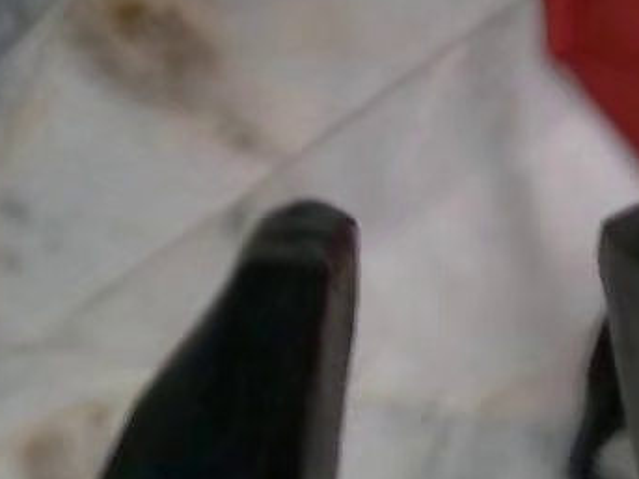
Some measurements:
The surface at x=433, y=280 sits 654 mm from the camera.
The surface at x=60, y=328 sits 751 mm from the camera.
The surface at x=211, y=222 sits 705 mm from the camera.
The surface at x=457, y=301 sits 649 mm from the camera.
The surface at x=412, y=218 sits 656 mm from the camera.
